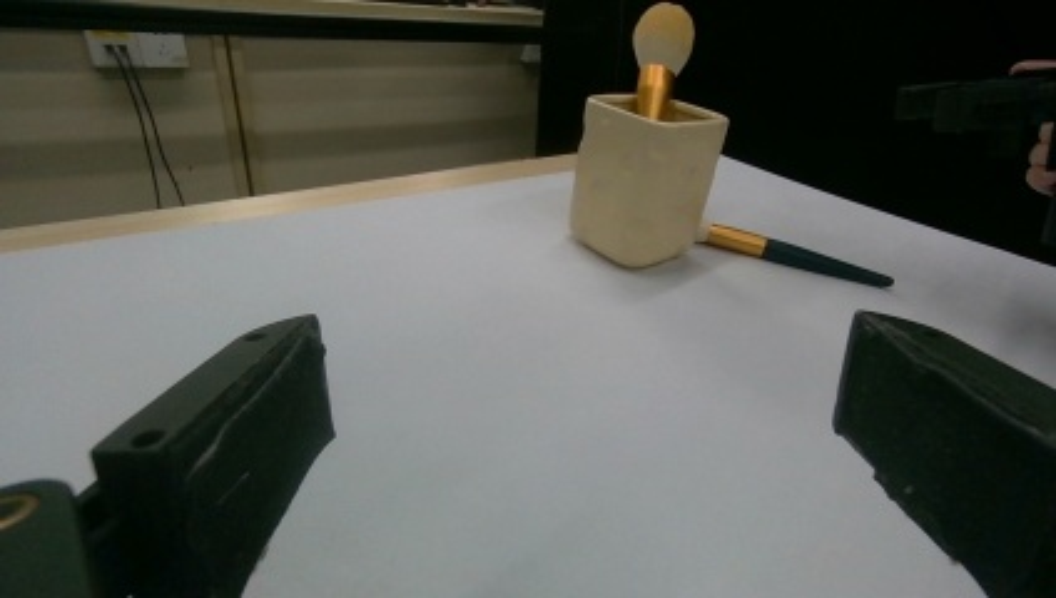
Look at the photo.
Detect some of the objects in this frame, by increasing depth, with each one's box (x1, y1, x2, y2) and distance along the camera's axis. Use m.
1. beige ceramic cup: [570, 95, 727, 269]; 0.363 m
2. makeup brush: [633, 2, 695, 120]; 0.372 m
3. makeup brush: [697, 222, 894, 287]; 0.449 m
4. white power outlet: [85, 30, 189, 70]; 1.152 m

